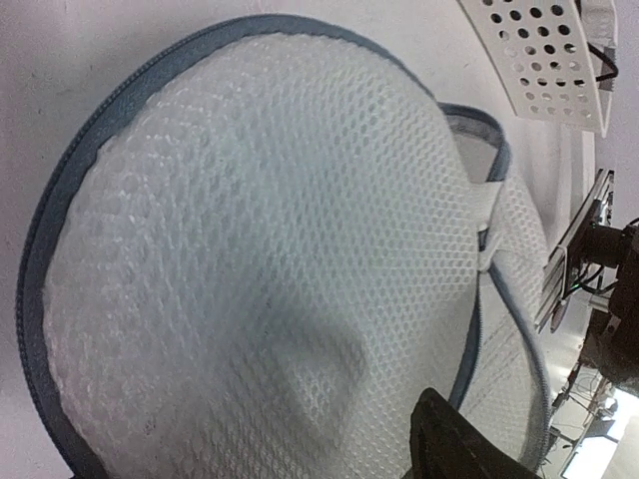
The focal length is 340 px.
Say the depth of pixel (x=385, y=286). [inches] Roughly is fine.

~4in

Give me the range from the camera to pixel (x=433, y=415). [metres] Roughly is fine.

~0.08m

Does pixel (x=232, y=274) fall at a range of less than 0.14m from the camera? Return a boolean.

true

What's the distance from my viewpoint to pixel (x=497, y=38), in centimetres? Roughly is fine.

~19cm

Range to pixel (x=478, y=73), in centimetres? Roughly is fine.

~21cm

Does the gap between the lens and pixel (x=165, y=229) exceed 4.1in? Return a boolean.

false

